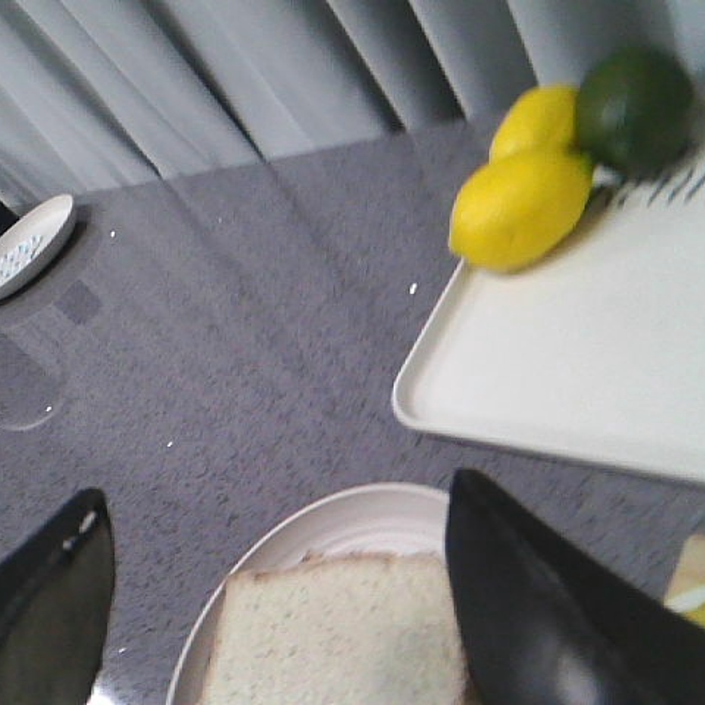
Tell me the up/down offset of the lime at <635, 96> relative to the end effector's line of sight in the wrist image.
Up 52 mm
The gripper tips — how far from the tray at <599, 356>?
Approximately 324 mm
How far apart sideways are the gripper tips and the lime at <635, 96>, and in what direction?
Right 206 mm
